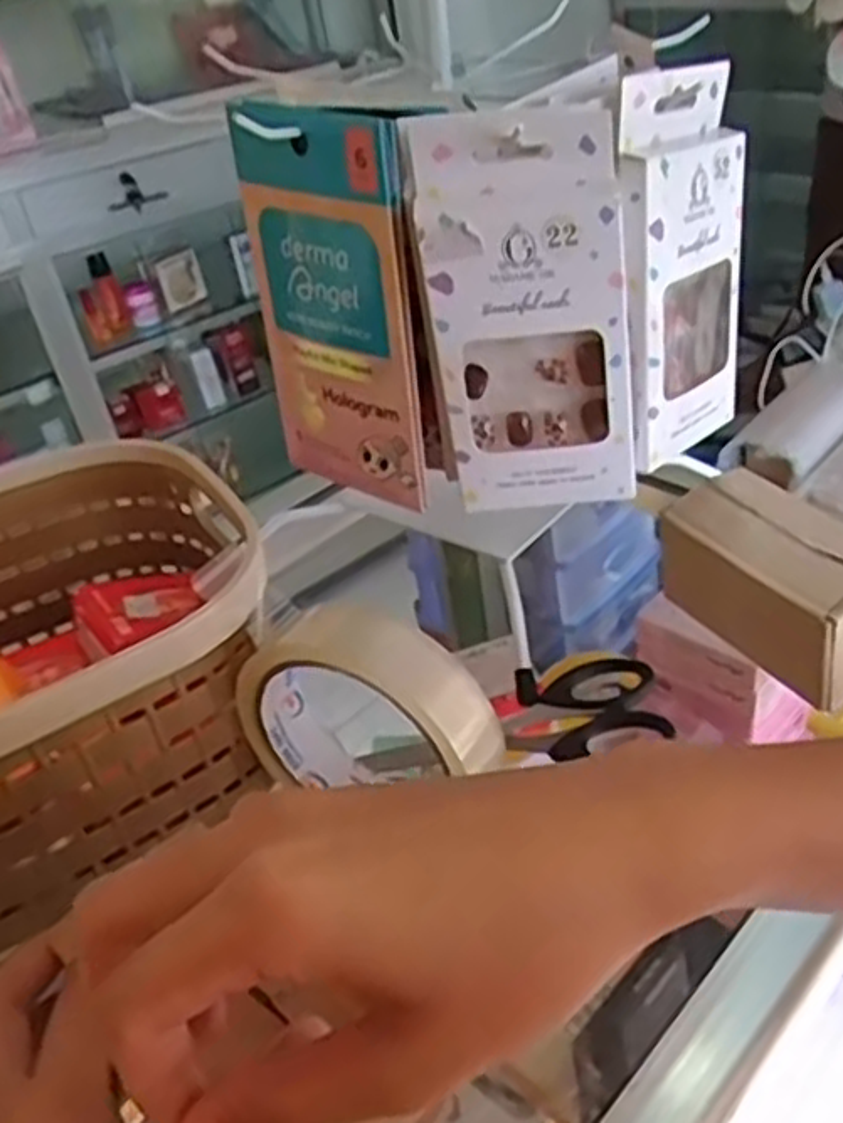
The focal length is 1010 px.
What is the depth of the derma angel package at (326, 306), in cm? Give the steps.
Edge pixels: (310, 105), (349, 487)
Actual size ≈ 14.5 cm
Size in pixels = √((349 − 310)² + (487 − 105)²) = 384 px
Distance from the camera = focal length × actual size ÷ size in pixels = 1010 × 14.5 ÷ 384 = 38.1 cm
